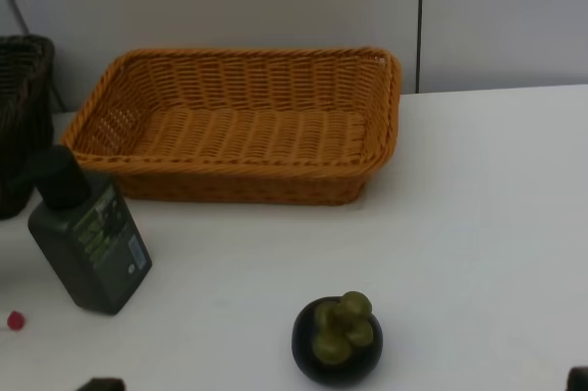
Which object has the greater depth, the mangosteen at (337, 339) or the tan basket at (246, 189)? The tan basket
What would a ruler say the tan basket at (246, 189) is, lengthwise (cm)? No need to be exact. Around 32 cm
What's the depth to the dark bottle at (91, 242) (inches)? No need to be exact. Around 18 in
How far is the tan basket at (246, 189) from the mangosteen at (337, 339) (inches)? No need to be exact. Around 8 in
